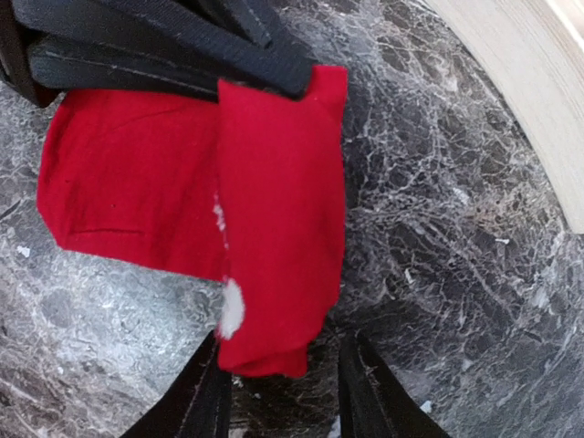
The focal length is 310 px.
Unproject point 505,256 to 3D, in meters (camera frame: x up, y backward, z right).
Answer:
(-0.016, -0.112, 0.097)

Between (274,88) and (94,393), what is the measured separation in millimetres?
129

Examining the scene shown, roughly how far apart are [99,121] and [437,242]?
5.43 inches

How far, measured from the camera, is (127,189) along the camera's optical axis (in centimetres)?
10.2

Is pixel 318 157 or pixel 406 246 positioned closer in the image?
pixel 318 157

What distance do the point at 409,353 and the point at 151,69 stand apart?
128mm

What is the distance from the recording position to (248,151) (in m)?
0.077

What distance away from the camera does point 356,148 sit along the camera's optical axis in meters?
0.112

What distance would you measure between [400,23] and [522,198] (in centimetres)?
10.0

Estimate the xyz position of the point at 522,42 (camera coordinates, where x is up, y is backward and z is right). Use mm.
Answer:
(75, -90, 101)

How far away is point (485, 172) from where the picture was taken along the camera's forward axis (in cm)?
11.5

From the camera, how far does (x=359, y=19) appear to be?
0.118 metres

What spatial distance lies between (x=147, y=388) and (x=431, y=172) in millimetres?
137

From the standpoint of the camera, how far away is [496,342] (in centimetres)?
10.8

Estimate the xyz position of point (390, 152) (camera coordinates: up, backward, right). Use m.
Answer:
(0.025, -0.113, 0.041)

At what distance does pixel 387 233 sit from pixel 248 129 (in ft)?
0.208

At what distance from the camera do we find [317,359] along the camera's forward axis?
10.3cm

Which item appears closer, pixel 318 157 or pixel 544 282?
pixel 318 157

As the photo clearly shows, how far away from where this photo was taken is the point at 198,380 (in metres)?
0.066

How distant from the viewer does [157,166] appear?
0.103 m

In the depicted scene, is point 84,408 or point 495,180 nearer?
point 84,408
